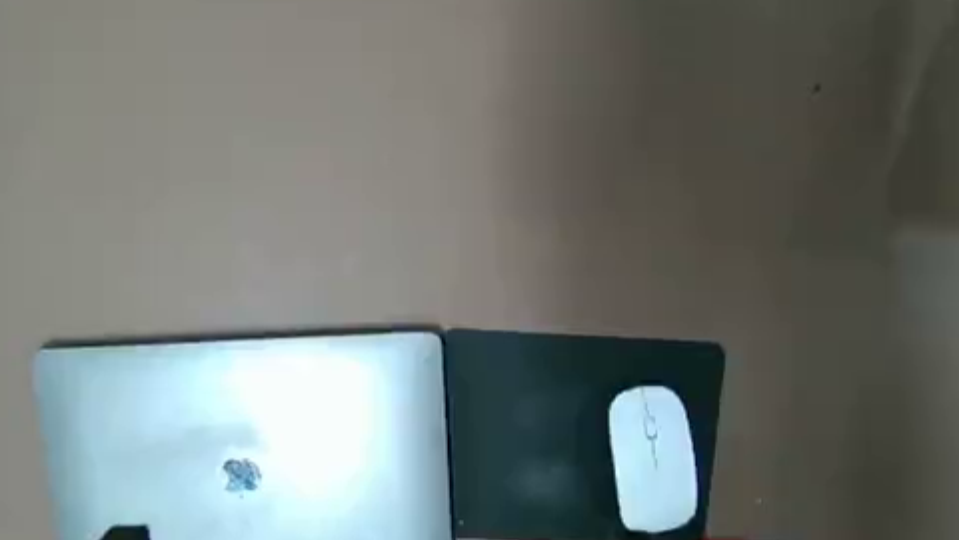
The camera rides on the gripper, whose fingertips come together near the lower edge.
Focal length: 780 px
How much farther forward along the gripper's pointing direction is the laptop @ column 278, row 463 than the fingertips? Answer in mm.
406 millimeters
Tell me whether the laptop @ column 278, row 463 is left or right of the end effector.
Left
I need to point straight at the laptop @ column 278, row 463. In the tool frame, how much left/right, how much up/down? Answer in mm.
109 millimeters left; 134 millimeters down
